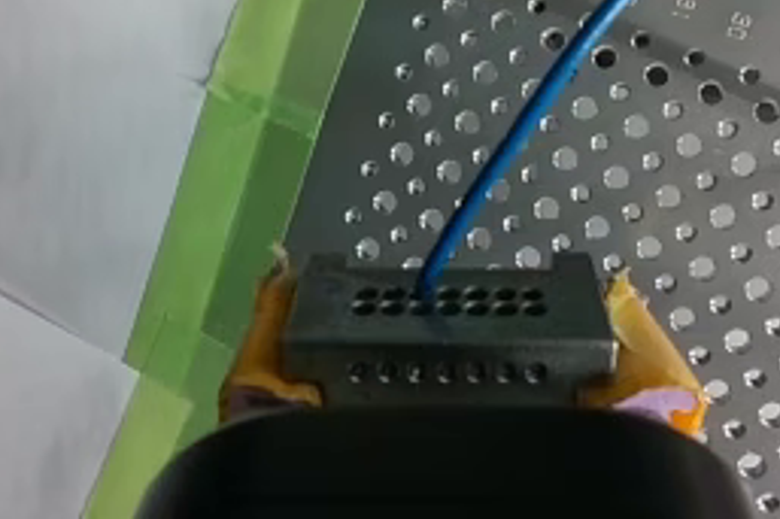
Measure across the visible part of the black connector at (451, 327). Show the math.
Physical span ≈ 4.1 cm
Endpoints: (286, 327), (611, 327)
Span in the image = 611 − 286 = 325 px
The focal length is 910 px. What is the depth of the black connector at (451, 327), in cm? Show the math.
Depth = focal length × physical span ÷ span in the image = 910 × 4.1 ÷ 325 = 11.5 cm
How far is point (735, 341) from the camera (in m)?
0.330
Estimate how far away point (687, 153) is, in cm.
33.1
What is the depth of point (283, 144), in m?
0.365
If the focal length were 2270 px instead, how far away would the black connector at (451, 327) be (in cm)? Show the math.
Depth = focal length × physical span ÷ span in the image = 2270 × 4.1 ÷ 325 = 28.6 cm
